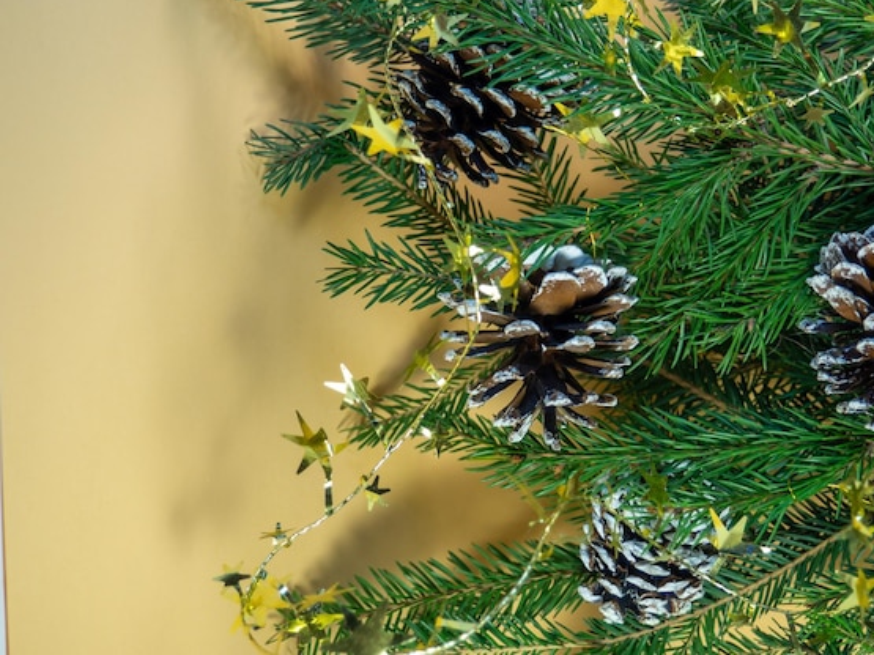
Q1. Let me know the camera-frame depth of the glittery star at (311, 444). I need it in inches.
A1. The glittery star at (311, 444) sits about 16.2 inches away.

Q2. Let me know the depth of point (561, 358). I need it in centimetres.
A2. The camera is 43.6 centimetres from point (561, 358).

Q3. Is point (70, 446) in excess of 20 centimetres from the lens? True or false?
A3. True.

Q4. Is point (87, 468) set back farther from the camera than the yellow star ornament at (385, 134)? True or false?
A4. True.

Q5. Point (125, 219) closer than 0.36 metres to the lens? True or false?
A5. False.

